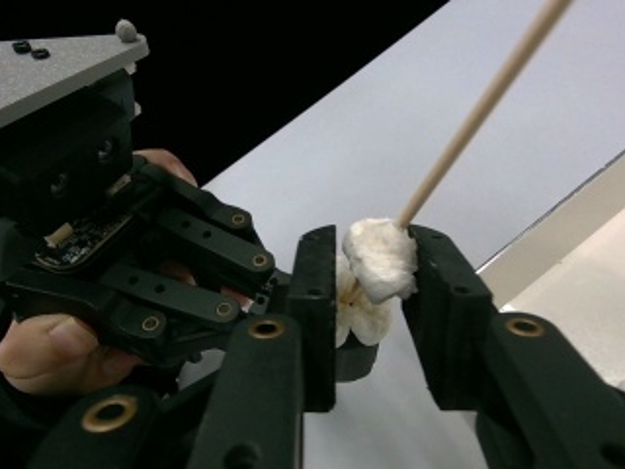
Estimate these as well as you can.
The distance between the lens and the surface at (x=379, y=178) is 286 millimeters.
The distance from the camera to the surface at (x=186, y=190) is 170 millimeters.
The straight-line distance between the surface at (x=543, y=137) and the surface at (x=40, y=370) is 251 millimeters.
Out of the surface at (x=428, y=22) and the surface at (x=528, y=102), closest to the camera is the surface at (x=528, y=102).
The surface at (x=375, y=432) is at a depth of 161 millimeters.
